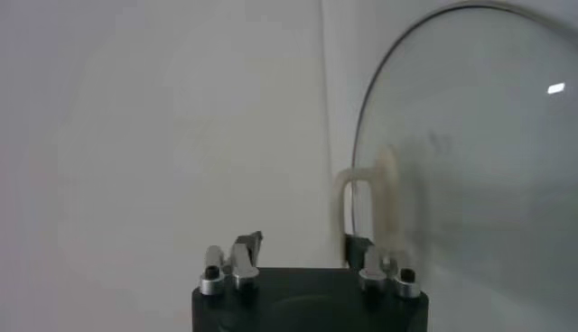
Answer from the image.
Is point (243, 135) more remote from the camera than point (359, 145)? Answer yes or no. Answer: yes
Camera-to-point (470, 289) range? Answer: 7.0 inches
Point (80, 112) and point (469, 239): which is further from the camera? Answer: point (80, 112)
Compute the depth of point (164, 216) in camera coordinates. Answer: 17.6 inches
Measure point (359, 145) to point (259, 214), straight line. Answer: 8.1 inches
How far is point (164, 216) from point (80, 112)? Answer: 7.7 inches
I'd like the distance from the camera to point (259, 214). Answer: 18.3 inches
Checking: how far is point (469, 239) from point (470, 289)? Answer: 1.2 inches
